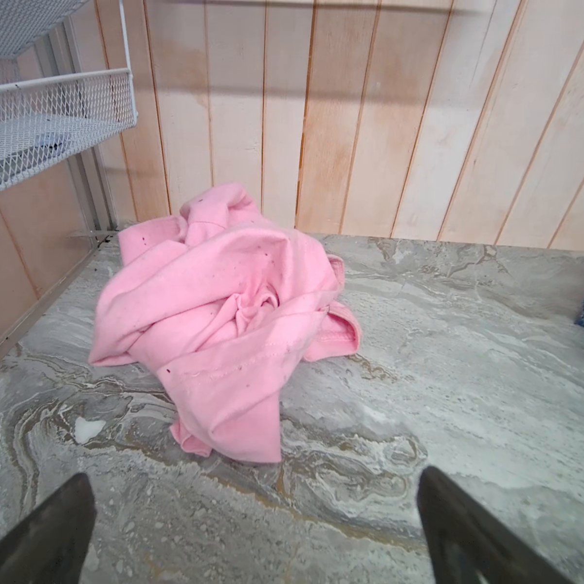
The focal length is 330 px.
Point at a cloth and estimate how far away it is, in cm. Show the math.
Location: (217, 307)
Opposite edges: (167, 392), (283, 229)
Size in the image = √((283 − 167)² + (392 − 229)²) = 200 px
Real size ≈ 12.9 cm
Distance from the camera = focal length × real size ÷ size in the image = 330 × 12.9 ÷ 200 = 21.3 cm
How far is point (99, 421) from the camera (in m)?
0.23
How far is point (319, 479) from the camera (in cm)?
19.9
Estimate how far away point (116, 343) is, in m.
0.23
